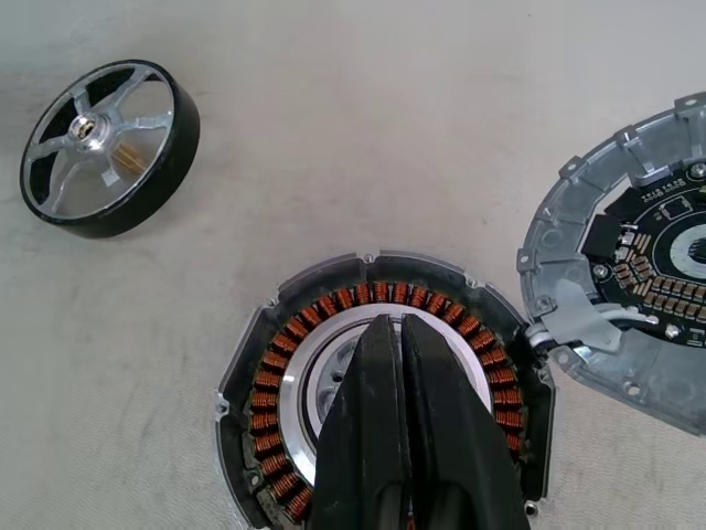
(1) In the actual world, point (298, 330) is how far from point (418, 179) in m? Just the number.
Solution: 0.095
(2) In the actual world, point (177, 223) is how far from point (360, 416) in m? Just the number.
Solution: 0.153
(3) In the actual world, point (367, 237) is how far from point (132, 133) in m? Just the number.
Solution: 0.111
